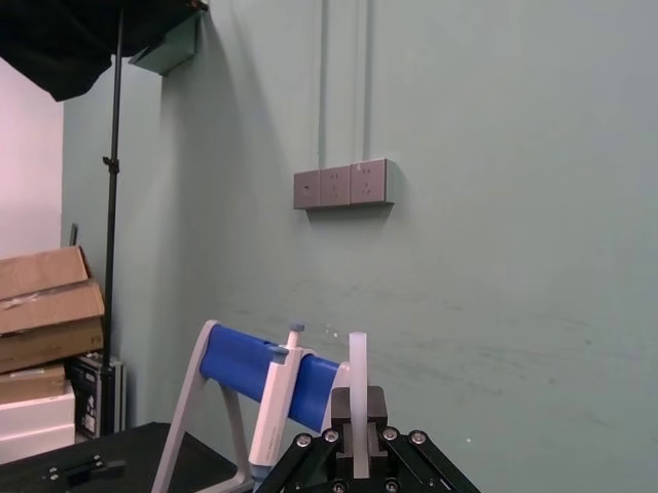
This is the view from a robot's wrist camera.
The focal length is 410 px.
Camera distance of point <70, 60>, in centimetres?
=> about 111.4 centimetres
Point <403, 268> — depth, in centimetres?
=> about 80.5 centimetres
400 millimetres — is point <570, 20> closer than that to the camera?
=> nope
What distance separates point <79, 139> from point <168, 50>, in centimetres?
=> about 117.4 centimetres
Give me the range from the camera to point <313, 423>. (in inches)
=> about 16.0 inches
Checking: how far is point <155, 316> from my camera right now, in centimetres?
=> about 148.8 centimetres
